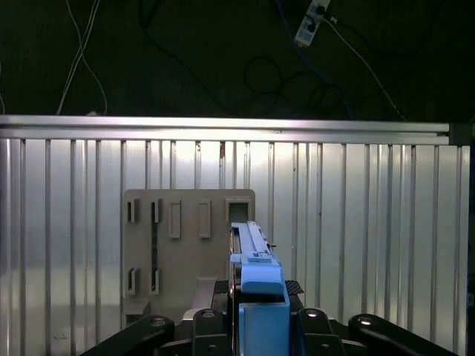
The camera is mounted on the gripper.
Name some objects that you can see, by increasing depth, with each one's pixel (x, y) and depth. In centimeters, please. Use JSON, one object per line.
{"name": "white cable", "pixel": [83, 41], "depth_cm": 128.7}
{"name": "black cable", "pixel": [144, 22], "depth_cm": 129.2}
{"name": "white power strip", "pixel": [304, 36], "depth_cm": 130.7}
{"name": "black cable", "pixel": [315, 107], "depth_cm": 132.4}
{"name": "black cable", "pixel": [427, 33], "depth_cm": 133.7}

